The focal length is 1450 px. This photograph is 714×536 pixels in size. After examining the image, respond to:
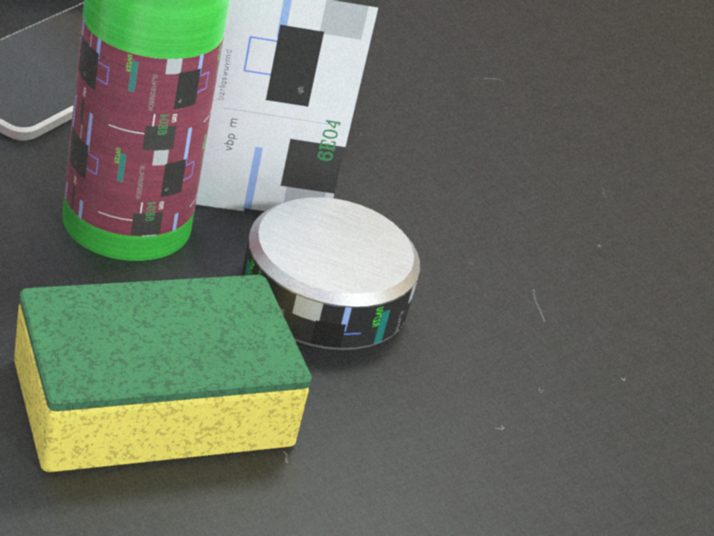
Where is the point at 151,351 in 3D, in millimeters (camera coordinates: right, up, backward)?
(-86, -35, -607)

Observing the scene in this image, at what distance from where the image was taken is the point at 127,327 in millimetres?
616

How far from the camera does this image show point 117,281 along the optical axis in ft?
2.312

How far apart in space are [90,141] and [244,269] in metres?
0.095

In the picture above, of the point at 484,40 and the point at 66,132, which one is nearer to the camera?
the point at 66,132

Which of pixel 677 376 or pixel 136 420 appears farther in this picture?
pixel 677 376

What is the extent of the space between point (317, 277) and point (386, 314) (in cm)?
3.8

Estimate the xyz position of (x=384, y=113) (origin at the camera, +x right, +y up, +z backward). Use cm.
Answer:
(1.7, 9.4, -88.4)

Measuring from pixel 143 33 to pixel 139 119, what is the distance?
44 millimetres

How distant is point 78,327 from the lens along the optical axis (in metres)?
0.610

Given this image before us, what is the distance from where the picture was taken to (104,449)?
597 millimetres

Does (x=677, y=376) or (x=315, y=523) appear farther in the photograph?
(x=677, y=376)

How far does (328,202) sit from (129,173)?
10.4 cm

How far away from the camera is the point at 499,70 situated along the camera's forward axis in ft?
3.148

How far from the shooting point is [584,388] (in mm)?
713

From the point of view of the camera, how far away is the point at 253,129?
29.16 inches

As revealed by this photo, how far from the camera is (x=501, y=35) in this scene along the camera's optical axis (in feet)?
3.285
